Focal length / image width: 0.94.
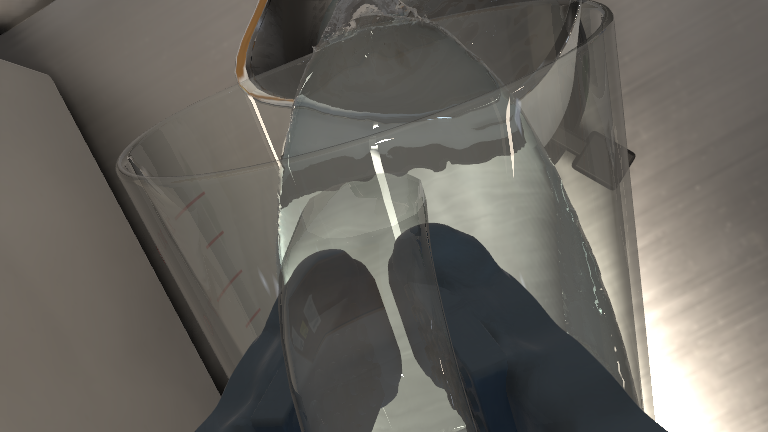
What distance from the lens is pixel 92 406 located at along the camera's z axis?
1.159 ft

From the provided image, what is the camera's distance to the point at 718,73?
1.514 feet

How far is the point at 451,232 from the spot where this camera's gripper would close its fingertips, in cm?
2.1

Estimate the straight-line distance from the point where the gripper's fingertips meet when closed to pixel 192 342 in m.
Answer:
0.400

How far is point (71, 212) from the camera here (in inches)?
16.97

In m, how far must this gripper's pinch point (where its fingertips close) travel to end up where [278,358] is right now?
0.032

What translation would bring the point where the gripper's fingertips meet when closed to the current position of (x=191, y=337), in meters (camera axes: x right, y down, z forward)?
(-0.135, 0.068, 0.370)

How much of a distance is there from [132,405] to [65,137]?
0.190m

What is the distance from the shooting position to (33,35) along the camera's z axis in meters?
0.520

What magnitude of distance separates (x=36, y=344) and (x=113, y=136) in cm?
21.0

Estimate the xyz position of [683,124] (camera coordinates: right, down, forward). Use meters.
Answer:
(0.191, -0.058, 0.464)

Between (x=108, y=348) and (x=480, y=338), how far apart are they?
1.112 ft

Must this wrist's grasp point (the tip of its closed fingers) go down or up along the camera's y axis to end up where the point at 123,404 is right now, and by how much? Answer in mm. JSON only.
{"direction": "down", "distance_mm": 82}

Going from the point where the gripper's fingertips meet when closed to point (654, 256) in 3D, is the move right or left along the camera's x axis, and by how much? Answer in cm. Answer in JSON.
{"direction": "right", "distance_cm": 17.1}

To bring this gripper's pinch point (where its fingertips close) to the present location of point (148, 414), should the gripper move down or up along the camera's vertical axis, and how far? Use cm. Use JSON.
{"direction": "down", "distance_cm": 9.2}

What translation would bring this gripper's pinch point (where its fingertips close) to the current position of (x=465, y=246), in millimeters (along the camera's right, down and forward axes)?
(11, -11, -16)

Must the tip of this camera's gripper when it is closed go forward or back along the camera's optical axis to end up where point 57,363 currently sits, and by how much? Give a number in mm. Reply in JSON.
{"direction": "forward", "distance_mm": 211}

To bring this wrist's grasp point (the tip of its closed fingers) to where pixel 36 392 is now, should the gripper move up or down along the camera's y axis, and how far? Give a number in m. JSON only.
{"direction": "down", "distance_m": 0.062}

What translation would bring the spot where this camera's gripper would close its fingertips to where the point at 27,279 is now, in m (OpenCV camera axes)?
(-0.177, 0.015, 0.223)

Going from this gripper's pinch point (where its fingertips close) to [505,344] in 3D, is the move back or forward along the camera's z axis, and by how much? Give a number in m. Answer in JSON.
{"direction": "back", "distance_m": 0.038}
